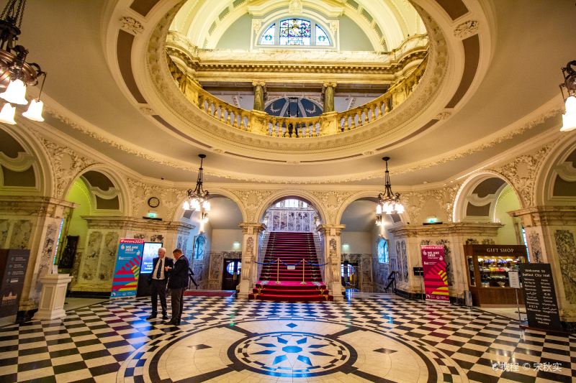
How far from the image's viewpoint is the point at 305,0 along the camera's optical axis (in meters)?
10.2

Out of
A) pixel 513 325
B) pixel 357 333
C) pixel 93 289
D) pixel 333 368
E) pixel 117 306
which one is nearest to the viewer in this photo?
pixel 333 368

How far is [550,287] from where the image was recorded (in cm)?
539

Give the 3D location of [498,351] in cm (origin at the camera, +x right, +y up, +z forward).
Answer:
(331, -252, 412)

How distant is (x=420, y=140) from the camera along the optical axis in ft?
21.1

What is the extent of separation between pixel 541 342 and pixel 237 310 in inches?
245

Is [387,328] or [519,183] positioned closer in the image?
[387,328]

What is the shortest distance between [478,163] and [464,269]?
3.57m

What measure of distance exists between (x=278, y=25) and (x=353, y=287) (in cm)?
1294

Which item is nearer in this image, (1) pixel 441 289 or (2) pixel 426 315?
(2) pixel 426 315

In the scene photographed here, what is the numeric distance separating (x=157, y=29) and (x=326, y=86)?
595 cm

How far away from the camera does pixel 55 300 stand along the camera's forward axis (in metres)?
5.65

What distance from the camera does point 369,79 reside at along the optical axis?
8852 millimetres

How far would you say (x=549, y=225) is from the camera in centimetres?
585

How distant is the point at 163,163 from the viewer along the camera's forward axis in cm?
794

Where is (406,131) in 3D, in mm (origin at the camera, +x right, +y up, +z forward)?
(2757, 1408, 6105)

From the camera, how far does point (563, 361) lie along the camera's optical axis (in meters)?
3.79

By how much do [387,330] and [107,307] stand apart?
275 inches

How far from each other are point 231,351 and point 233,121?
18.3ft

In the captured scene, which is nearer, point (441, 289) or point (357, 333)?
point (357, 333)

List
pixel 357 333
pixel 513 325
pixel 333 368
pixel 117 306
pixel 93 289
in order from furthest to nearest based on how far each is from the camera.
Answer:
1. pixel 93 289
2. pixel 117 306
3. pixel 513 325
4. pixel 357 333
5. pixel 333 368

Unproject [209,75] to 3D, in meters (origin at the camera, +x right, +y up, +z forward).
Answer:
(-2.67, 3.96, 8.96)

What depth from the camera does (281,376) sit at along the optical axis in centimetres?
308
